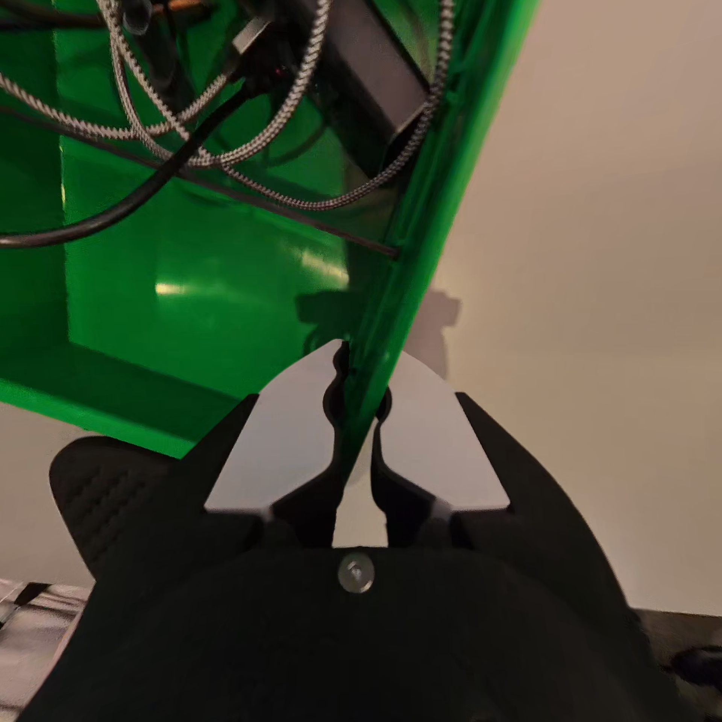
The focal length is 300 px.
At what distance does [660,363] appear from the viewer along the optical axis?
182 mm

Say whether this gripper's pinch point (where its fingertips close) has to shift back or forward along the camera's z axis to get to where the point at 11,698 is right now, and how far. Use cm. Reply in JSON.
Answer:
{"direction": "forward", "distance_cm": 12.6}

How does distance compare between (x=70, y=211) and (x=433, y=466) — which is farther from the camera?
(x=70, y=211)

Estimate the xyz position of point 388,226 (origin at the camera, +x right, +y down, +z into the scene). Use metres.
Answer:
(0.014, -0.070, 0.157)

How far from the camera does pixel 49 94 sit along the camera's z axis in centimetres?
15.1

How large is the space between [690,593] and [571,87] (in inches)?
15.19

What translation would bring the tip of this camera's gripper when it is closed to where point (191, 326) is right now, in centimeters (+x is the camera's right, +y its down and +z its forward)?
(-10.8, -1.5, 5.1)

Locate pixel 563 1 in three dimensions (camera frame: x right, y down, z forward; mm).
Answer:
(86, -153, 129)

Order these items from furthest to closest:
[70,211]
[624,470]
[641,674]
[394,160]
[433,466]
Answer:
[624,470]
[70,211]
[394,160]
[433,466]
[641,674]

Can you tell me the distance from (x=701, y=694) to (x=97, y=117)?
2.623 m

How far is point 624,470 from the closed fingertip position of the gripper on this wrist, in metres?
0.214

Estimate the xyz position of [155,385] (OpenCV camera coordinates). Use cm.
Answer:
(-13.6, 1.6, 20.0)

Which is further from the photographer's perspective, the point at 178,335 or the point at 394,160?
the point at 178,335

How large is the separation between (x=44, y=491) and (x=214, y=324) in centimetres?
25.2

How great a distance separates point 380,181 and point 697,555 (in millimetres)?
361

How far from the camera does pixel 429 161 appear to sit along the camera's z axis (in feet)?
0.338

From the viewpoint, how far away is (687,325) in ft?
0.565

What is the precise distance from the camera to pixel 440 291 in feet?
0.586

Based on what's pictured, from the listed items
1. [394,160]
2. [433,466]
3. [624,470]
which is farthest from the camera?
[624,470]

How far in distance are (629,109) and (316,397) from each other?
0.635ft

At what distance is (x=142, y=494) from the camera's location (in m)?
0.239

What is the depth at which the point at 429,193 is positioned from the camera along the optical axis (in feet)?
0.304

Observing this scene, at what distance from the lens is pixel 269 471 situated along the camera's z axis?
0.072m

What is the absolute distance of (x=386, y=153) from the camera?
0.124 metres

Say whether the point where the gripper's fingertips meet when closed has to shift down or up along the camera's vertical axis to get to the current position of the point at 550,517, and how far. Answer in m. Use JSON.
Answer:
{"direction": "down", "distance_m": 0.039}

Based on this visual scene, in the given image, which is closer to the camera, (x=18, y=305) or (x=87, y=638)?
(x=87, y=638)

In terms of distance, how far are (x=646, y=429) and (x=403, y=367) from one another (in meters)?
0.198
